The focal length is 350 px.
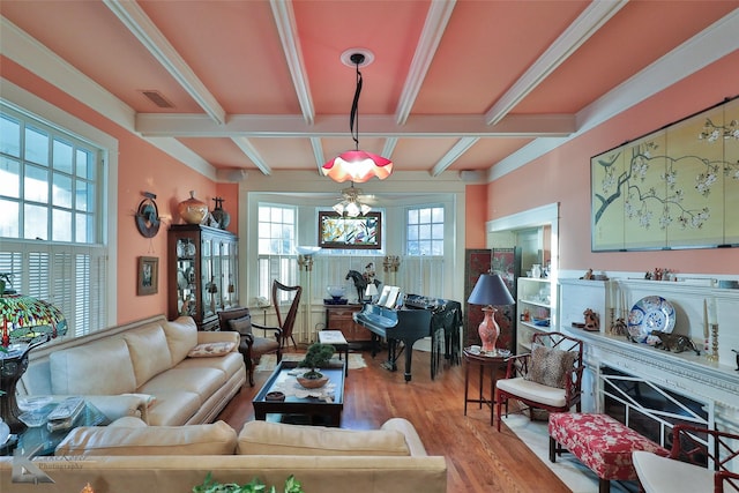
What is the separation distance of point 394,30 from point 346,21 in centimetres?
29

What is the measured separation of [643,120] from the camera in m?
2.63

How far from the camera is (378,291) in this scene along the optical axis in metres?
6.14

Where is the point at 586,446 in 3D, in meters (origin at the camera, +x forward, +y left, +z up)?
(2.19, -1.34, -1.24)

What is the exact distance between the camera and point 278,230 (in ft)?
20.6

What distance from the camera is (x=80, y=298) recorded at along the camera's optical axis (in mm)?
2777

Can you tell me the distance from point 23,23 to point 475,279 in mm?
5348

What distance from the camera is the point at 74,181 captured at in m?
2.80

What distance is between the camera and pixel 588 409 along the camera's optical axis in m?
3.05

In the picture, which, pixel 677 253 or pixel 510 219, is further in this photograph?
pixel 510 219

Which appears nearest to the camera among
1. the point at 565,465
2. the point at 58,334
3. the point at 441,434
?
the point at 58,334

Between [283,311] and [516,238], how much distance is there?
4022 millimetres

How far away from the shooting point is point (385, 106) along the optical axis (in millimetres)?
3229

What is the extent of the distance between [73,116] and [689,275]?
448 cm

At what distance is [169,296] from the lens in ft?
13.6

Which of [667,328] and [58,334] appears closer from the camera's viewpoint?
[58,334]

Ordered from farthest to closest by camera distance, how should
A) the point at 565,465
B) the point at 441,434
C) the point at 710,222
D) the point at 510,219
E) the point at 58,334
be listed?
the point at 510,219
the point at 441,434
the point at 565,465
the point at 710,222
the point at 58,334

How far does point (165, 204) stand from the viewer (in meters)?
4.09

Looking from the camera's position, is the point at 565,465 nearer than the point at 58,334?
No

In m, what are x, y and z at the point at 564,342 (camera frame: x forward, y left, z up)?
(3.48, -1.92, -0.94)

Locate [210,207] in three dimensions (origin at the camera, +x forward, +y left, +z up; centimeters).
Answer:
(545, 245, 61)

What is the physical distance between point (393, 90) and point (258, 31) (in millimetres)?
1150

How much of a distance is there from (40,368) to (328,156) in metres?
3.60
